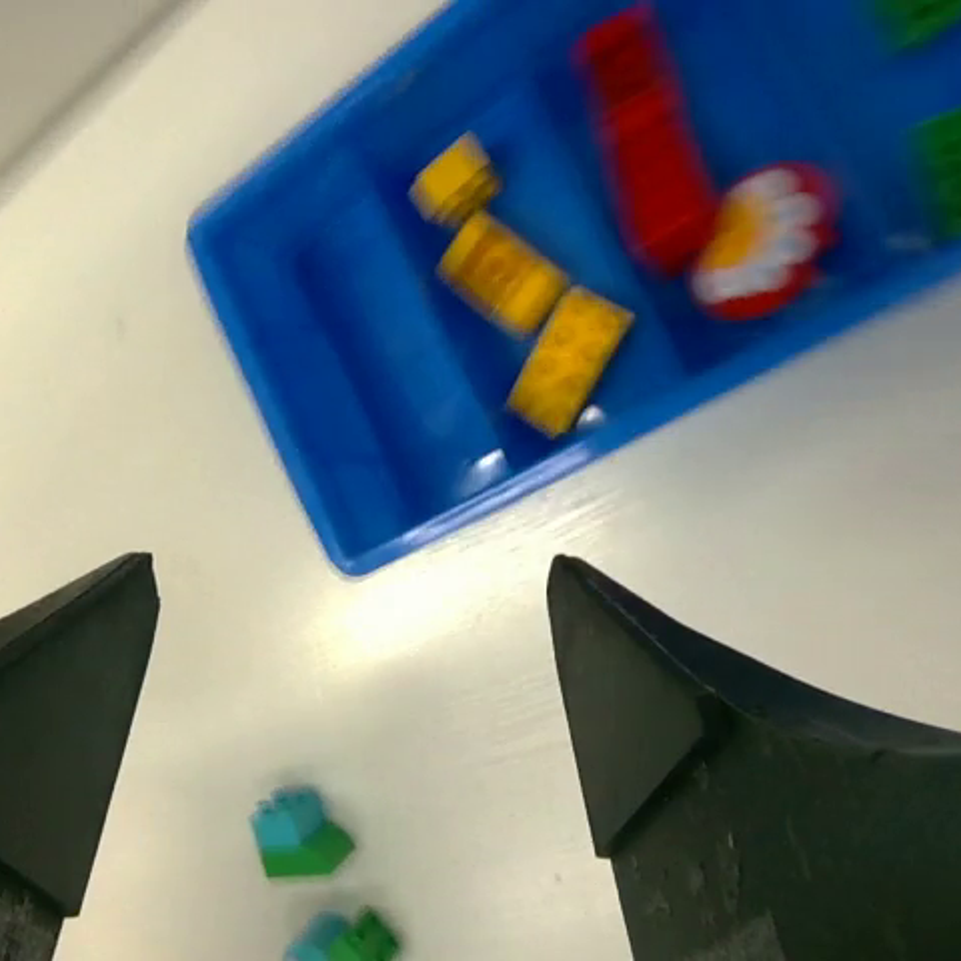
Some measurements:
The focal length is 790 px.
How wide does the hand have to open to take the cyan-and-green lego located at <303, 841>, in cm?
4.6
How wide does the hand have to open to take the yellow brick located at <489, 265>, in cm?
3.8
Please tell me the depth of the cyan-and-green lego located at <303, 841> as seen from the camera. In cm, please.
45.6
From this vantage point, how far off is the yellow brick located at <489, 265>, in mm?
387
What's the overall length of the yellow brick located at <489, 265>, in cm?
5.9
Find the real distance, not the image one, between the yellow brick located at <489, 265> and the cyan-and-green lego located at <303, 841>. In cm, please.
33.9
